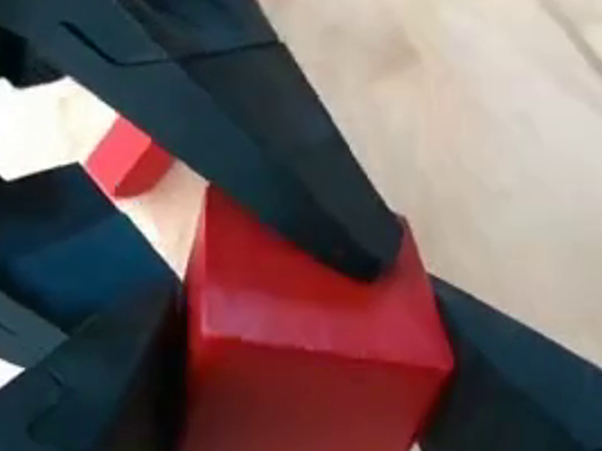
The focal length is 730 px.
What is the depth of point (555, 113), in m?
0.250
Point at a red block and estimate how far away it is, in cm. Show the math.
Location: (321, 357)
Endpoints: (188, 339), (447, 377)
Size in the image = sqrt((447 - 188)^2 + (377 - 339)^2) = 262 px
Actual size ≈ 3.1 cm
Depth = focal length * actual size / size in the image = 730 * 3.1 / 262 = 8.6 cm
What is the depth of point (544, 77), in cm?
25.7
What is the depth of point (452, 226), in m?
0.260
